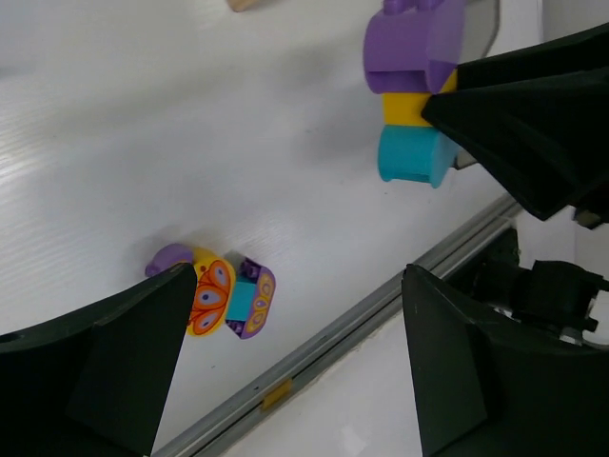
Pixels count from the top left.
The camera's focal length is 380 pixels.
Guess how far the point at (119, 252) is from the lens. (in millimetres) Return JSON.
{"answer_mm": 270}
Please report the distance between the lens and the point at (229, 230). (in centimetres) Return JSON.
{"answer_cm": 31.5}
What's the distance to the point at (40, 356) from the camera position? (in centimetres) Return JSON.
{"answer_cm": 6.6}
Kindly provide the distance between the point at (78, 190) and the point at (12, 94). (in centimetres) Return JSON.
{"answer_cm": 6.5}
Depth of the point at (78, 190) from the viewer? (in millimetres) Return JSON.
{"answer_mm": 249}
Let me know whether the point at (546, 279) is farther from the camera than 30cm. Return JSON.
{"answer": true}
